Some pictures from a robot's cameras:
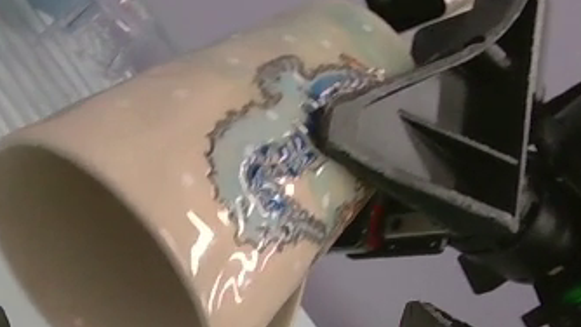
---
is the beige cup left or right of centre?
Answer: Left
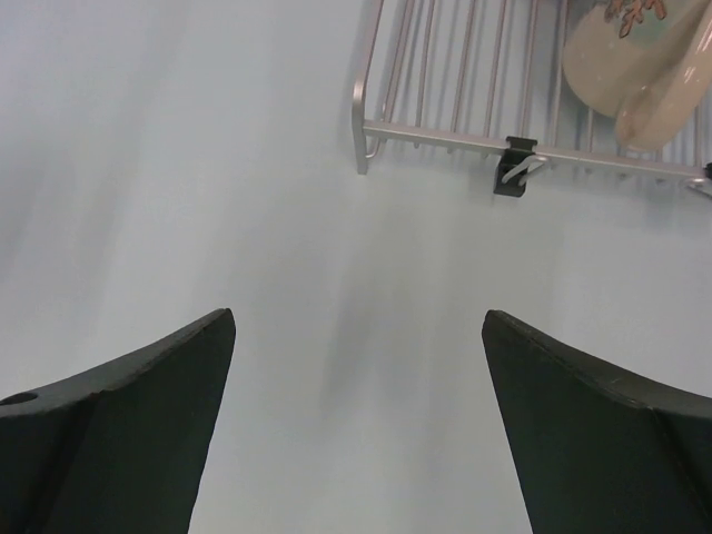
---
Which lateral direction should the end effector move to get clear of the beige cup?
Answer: Left
